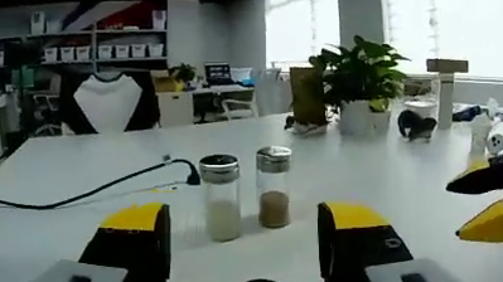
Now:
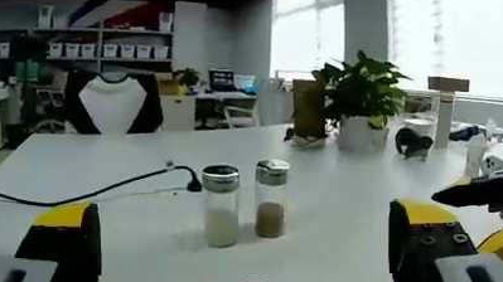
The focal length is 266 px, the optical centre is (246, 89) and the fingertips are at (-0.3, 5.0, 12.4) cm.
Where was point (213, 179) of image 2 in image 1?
[211, 169]
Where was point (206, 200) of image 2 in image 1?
[206, 193]
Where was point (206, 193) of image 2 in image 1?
[205, 185]
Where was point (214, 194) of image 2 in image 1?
[214, 185]
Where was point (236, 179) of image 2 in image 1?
[235, 168]
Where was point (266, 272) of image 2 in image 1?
[273, 266]
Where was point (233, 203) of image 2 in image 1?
[234, 194]
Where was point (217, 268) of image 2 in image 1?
[220, 264]
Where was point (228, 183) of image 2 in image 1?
[227, 172]
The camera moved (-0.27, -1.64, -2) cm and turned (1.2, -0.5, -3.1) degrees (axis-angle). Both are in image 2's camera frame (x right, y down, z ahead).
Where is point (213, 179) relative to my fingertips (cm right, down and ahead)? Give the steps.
In image 1: (211, 169)
Lens distortion: small
Without the rotation = (211, 169) rotated by (-1.2, 0.5, 3.1) degrees = (209, 173)
Shift in y = 173 - 179 = -6 px, too small to triangulate
Depth by eye ≈ 34.7 cm
Right of the camera ≈ -4.5 cm
Down from the camera ≈ 12.3 cm
Offset = (right, down, depth) - fingertips = (-4.5, 12.3, 34.7) - (-0.3, 5.0, 12.4) = (-4.2, 7.3, 22.3) cm
If I closed now, would that point be between the fingertips? no
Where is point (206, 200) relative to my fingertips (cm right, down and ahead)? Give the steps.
In image 1: (206, 193)
Lens distortion: small
Without the rotation = (206, 193) rotated by (-1.2, 0.5, 3.1) degrees = (202, 197)
Shift in x = 202 - 206 = -4 px, too small to triangulate
Depth by eye ≈ 35.4 cm
Right of the camera ≈ -5.8 cm
Down from the camera ≈ 16.0 cm
Offset = (right, down, depth) - fingertips = (-5.8, 16.0, 35.4) - (-0.3, 5.0, 12.4) = (-5.5, 11.0, 23.0) cm
If I closed now, would that point be between the fingertips? no
